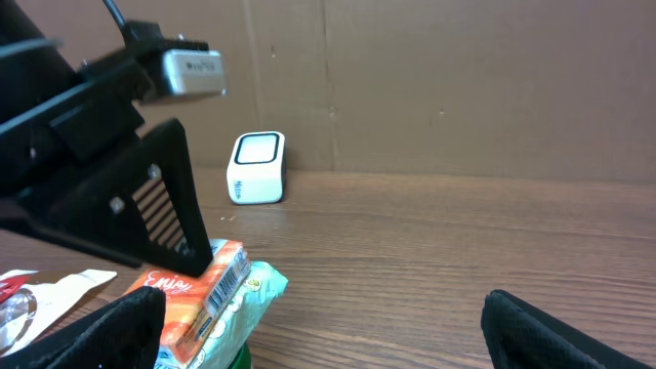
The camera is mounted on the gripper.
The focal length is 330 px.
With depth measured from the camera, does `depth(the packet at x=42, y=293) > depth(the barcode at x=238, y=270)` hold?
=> yes
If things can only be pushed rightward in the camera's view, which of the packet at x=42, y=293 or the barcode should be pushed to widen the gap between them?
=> the barcode
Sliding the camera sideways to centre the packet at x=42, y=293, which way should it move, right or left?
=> left
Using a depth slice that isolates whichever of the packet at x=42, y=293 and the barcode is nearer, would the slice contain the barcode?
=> yes
